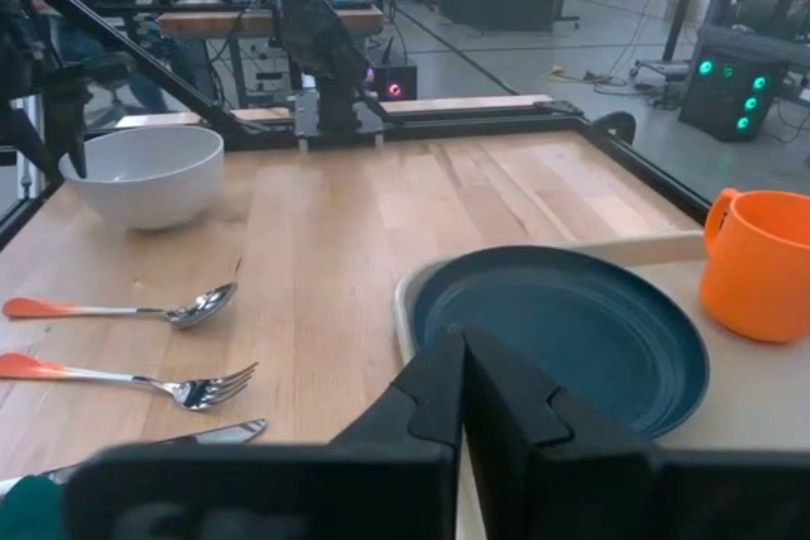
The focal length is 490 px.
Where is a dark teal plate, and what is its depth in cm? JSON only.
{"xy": [570, 338], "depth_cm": 35.4}
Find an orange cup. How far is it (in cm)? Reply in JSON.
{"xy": [788, 263], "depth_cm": 32.7}
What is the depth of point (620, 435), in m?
0.061
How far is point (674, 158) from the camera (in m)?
2.796
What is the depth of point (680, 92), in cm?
347.5
